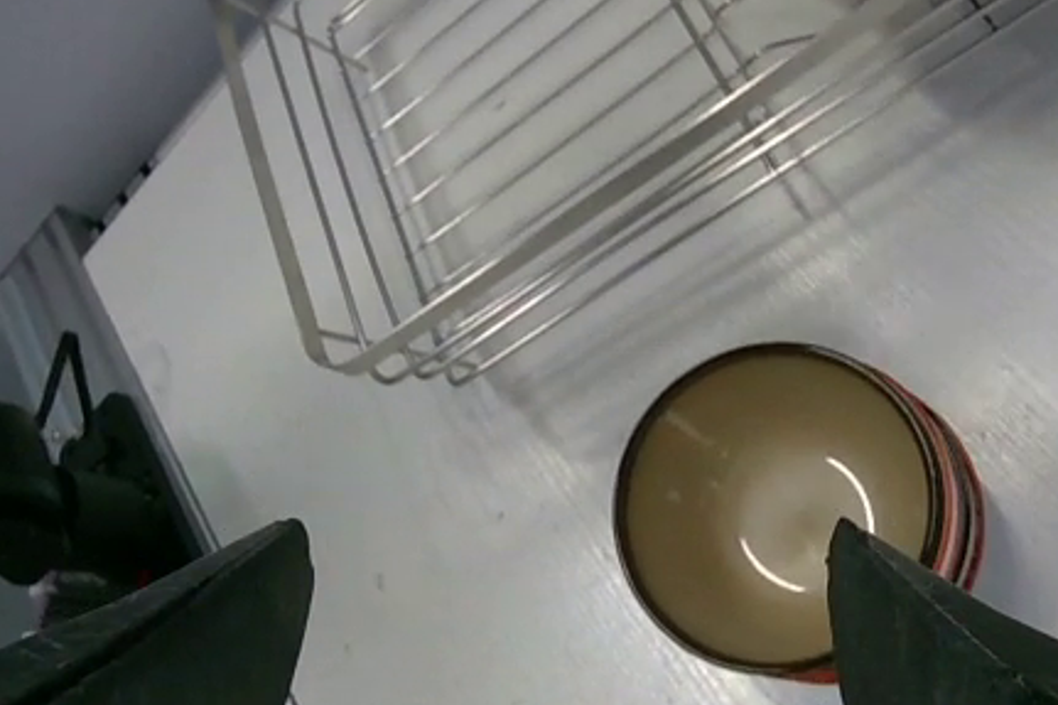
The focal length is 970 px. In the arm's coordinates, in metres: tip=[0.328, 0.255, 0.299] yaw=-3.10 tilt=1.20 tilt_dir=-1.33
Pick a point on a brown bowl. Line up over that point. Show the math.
Brown bowl: pixel (779, 443)
Going straight down, the gripper lands at: (918, 646)
Offset right in the picture ≈ -0.032 m
Offset up in the picture ≈ 0.071 m
Picture right, in the arm's axes = (cos(yaw), sin(yaw)) = (cos(-3.10), sin(-3.10)) = (-0.999, -0.042)
Picture up, in the arm's axes = (-sin(yaw), cos(yaw)) = (0.042, -0.999)
Move = offset right · picture right + offset up · picture up = -0.032 · (-0.999, -0.042) + 0.071 · (0.042, -0.999) = (0.035, -0.070) m
Target = tip + move = (0.328, 0.255) + (0.035, -0.070) = (0.363, 0.185) m
Distance to move = √(0.035² + (-0.070)²) = 0.078 m
Lined up to begin with (within 0.02 m)? 0.078 ≥ 0.02, so no
